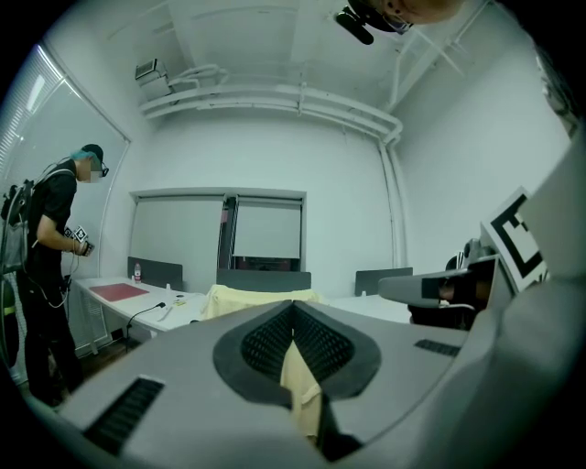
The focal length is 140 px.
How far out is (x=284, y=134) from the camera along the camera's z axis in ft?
4.64

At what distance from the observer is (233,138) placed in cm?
132.5

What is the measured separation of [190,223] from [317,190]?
135.8cm

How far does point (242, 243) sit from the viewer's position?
136.1 cm

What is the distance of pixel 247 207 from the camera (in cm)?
142.0

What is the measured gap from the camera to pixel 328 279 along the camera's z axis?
48.61 inches

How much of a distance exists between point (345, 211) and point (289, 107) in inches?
52.61

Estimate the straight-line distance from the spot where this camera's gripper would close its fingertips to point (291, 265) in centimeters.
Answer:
135.5

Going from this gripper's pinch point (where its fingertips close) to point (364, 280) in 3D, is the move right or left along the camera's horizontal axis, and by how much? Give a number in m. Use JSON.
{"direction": "right", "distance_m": 0.672}

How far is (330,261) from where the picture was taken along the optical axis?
126.3cm

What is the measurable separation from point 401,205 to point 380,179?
430 mm

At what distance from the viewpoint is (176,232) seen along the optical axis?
1227 mm

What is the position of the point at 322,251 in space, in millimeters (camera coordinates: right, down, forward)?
(283, 162, 1267)

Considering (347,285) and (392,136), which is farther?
(392,136)

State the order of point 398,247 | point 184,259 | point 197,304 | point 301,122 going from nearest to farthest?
point 197,304, point 184,259, point 398,247, point 301,122

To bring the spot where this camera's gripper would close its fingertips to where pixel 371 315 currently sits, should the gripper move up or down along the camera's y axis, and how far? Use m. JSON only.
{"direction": "down", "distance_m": 0.491}

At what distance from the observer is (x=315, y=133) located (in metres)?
1.48

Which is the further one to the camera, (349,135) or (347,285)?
(349,135)

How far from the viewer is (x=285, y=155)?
1370 mm

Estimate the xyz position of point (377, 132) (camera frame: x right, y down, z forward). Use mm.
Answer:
(1212, -1449, 1522)

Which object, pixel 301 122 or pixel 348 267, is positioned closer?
pixel 348 267

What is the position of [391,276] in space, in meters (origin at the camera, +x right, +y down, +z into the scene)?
(1.014, 0.432, 1.212)

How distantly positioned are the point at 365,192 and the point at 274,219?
3.527 ft

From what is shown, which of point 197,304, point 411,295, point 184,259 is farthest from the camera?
point 184,259

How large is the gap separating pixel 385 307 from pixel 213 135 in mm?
2436

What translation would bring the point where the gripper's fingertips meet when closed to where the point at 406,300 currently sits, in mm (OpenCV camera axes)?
(104, 12, -4)

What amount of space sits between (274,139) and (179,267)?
1.64 m
